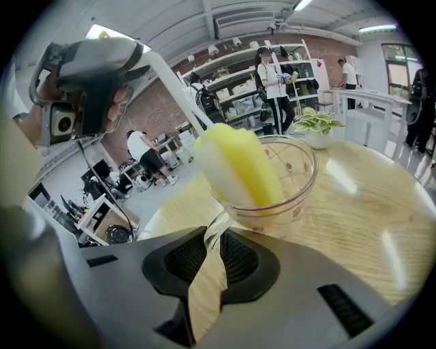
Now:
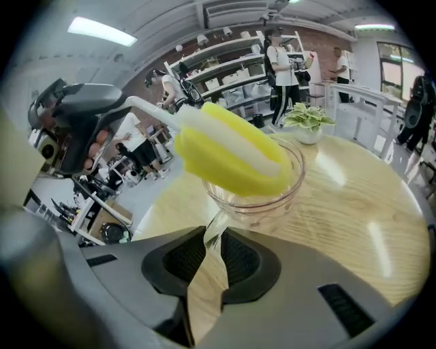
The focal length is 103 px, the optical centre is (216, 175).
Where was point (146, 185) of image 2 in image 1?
[155, 190]
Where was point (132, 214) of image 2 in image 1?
[139, 219]
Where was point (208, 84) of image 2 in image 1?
[218, 94]
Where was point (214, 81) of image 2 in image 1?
[225, 91]
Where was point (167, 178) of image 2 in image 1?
[177, 184]
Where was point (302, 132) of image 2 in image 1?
[313, 136]
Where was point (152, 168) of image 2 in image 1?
[161, 175]
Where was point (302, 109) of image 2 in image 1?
[311, 114]
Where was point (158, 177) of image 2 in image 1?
[167, 184]
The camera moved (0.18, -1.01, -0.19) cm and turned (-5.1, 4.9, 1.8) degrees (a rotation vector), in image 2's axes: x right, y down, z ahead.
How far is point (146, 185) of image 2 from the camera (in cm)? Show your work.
In image 1: (155, 190)
Lens distortion: too large to triangulate
Estimated depth ≈ 209.8 cm
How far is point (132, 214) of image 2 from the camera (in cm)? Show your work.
In image 1: (139, 219)
Lens distortion: too large to triangulate
Estimated depth ≈ 150.9 cm
